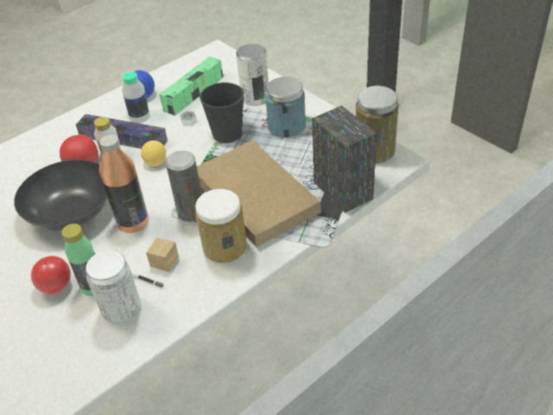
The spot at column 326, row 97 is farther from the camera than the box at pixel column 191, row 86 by 4.4 ft.
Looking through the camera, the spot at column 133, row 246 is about 3.9 ft away.
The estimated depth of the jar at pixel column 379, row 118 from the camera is 4.0 ft.
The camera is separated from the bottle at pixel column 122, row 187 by 3.8 ft.
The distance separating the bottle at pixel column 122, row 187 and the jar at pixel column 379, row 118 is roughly 1.6 ft.
